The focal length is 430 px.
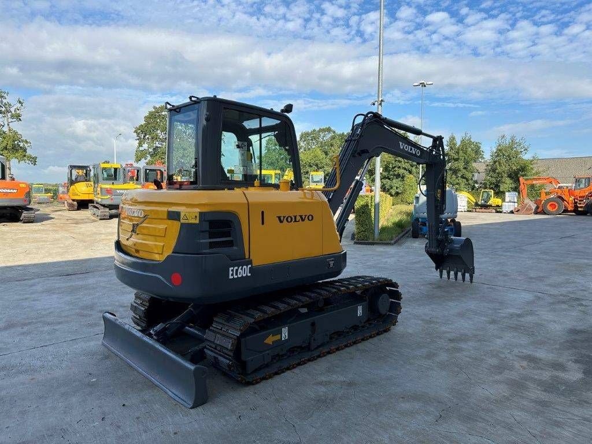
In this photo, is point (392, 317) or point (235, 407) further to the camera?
point (392, 317)

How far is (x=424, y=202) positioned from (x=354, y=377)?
41.2ft

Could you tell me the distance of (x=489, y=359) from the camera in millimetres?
4887

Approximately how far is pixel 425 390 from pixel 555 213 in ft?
91.3

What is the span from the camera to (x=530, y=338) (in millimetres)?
5547

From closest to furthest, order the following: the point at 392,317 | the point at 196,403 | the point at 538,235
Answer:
1. the point at 196,403
2. the point at 392,317
3. the point at 538,235

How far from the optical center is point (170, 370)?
412 centimetres

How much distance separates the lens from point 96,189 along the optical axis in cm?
2445

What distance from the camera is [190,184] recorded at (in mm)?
4492

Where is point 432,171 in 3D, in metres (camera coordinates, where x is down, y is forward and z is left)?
(-0.97, 8.19, -2.60)

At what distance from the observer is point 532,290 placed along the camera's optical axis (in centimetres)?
795

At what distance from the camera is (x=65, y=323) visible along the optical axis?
6156 millimetres

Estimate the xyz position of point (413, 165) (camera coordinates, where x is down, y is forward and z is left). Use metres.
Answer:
(-4.75, 36.16, -9.92)

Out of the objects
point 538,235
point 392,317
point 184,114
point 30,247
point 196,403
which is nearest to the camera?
point 196,403

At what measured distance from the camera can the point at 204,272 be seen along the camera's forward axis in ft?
12.8

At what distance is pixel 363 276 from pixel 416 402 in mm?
2313

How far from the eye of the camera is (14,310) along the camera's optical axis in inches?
267

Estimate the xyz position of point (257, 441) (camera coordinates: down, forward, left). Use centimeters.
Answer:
(172, 336, 30)

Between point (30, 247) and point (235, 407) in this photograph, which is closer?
point (235, 407)

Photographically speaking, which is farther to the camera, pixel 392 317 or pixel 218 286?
pixel 392 317

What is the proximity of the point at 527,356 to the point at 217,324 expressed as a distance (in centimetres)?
357

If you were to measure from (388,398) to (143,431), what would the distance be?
2167 mm

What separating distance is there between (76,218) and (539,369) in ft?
77.7
